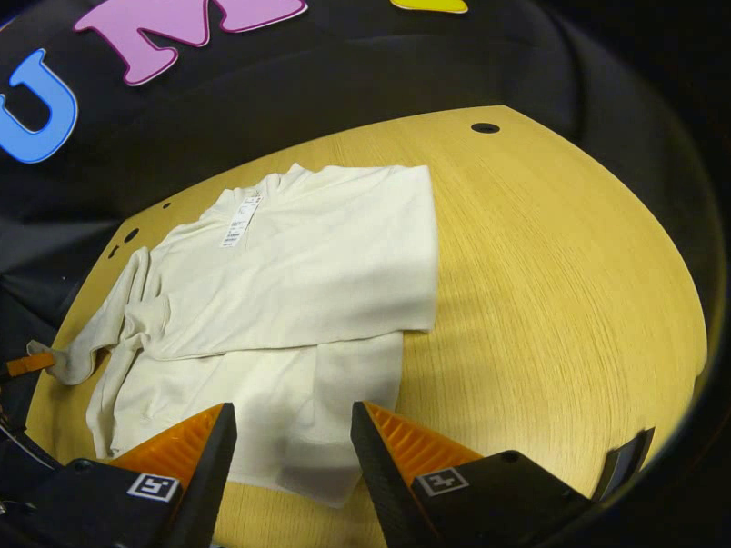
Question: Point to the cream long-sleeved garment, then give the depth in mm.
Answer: x=285, y=294, 274 millimeters

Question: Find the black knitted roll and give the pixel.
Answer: no black knitted roll visible

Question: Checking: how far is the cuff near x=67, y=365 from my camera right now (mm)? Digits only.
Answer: 289

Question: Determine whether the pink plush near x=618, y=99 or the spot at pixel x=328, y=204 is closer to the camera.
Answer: not in view

